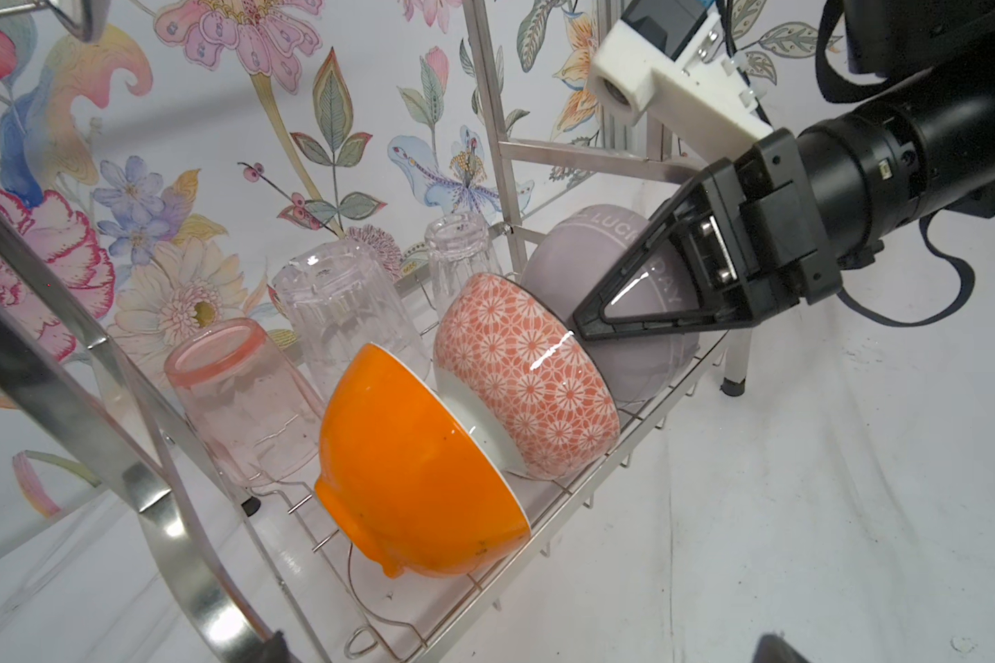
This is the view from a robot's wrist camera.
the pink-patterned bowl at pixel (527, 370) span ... 10.2 centimeters
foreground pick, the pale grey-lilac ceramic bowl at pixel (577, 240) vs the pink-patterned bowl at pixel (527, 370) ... The pink-patterned bowl
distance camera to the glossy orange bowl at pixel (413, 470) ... 19.0 centimeters
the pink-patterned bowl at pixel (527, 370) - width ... 5.0 centimeters
